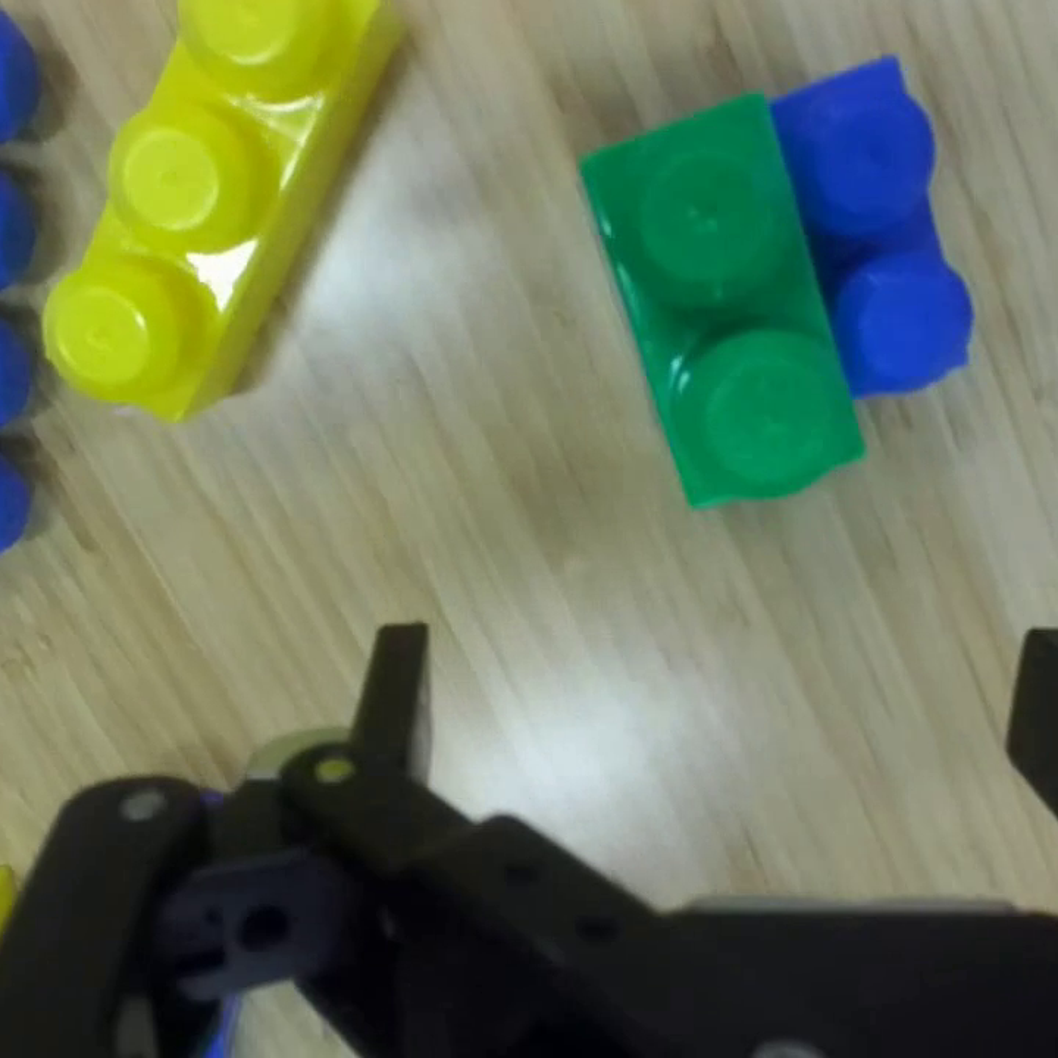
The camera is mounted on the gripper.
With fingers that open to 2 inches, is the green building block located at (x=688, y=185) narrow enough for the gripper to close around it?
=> Yes
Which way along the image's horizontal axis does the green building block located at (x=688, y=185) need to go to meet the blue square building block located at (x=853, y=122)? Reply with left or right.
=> right
